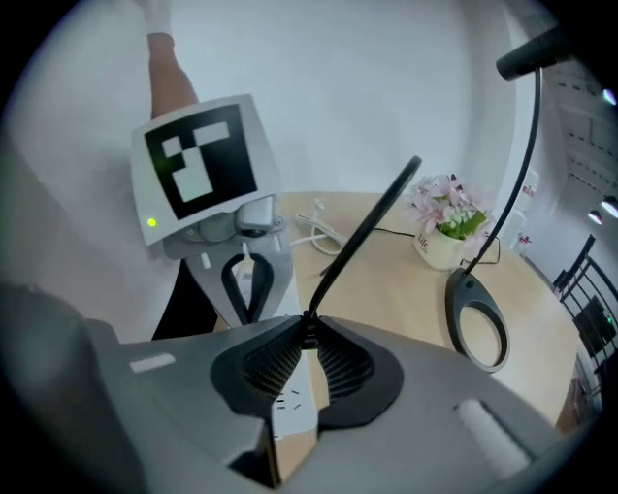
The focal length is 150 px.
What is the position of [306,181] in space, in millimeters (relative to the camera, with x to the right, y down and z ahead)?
(-15, -319, 682)

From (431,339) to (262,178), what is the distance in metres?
0.28

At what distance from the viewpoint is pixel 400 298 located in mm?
218

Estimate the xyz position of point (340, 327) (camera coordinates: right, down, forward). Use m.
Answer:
(0.020, 0.051, 0.085)

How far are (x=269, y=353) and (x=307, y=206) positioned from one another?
0.53m

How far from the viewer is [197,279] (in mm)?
108

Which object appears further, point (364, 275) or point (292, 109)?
point (292, 109)

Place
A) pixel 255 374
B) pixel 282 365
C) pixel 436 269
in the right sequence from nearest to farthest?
1. pixel 255 374
2. pixel 282 365
3. pixel 436 269

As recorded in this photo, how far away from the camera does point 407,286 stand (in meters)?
0.24

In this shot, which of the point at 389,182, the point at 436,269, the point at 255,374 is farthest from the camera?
the point at 389,182

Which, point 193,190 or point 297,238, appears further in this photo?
point 297,238

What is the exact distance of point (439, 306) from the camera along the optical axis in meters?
0.20

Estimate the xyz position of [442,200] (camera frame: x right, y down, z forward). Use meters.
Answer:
(0.234, -0.081, 0.196)

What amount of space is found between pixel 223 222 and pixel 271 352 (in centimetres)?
9.7

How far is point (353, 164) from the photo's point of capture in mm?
638

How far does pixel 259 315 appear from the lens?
0.14 m

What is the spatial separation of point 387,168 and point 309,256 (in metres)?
0.68

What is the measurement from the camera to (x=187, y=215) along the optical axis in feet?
0.23

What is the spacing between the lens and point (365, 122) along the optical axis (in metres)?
0.52

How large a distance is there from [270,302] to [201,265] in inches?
3.02

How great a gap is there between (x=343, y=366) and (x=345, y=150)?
756 millimetres

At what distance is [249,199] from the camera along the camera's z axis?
0.282 feet
